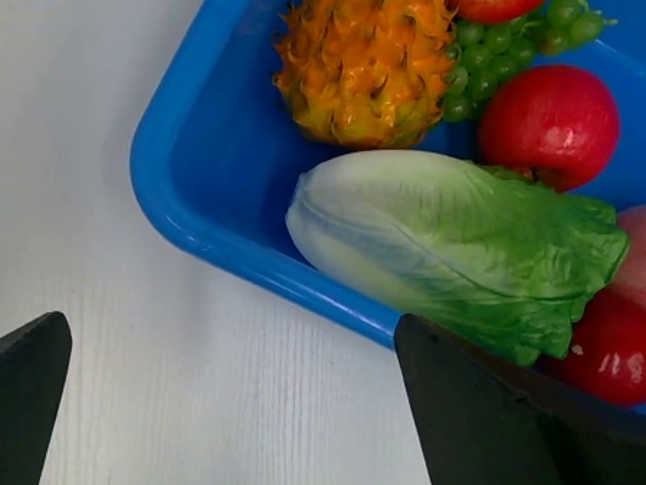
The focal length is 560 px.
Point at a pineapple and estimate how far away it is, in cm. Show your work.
Location: (364, 51)
Edge pixels: (288, 28), (453, 28)
Size in pixels = 453 - 288 = 165 px
Real size ≈ 9.1 cm
Distance = focal length × real size / size in pixels = 560 × 9.1 / 165 = 30.9 cm
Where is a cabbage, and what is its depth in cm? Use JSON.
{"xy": [461, 245], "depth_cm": 28.9}
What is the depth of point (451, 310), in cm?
31.3
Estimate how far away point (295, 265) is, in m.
0.256
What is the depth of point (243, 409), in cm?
37.1
